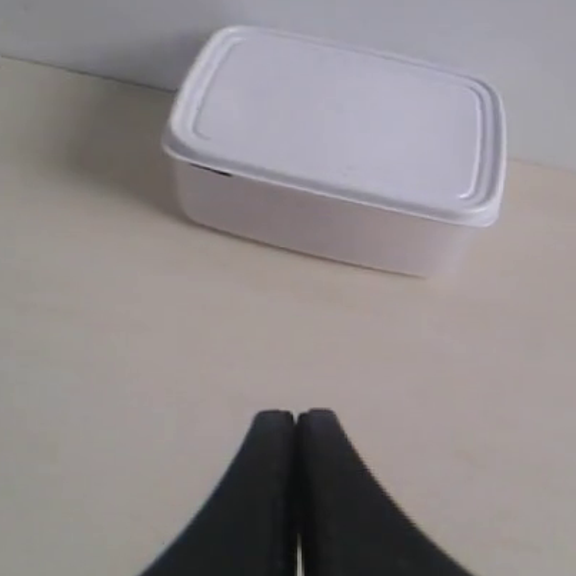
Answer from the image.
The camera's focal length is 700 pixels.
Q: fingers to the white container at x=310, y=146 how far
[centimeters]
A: My estimate: 30.0 cm.
